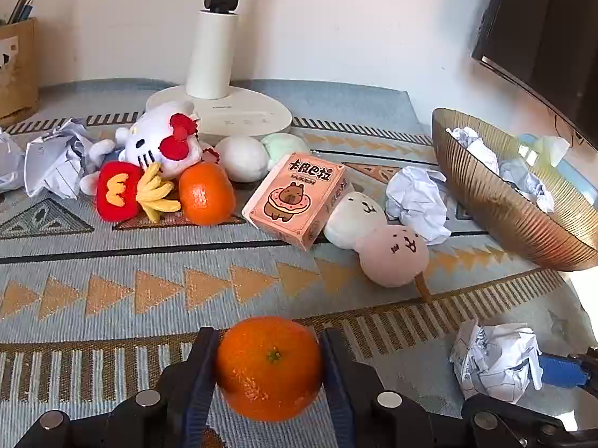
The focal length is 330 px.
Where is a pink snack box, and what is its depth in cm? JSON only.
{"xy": [292, 204], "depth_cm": 19.3}
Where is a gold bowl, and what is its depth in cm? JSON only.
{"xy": [522, 221], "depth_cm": 20.6}
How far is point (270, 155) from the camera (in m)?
0.241
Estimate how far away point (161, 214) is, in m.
0.208
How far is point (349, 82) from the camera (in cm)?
44.4
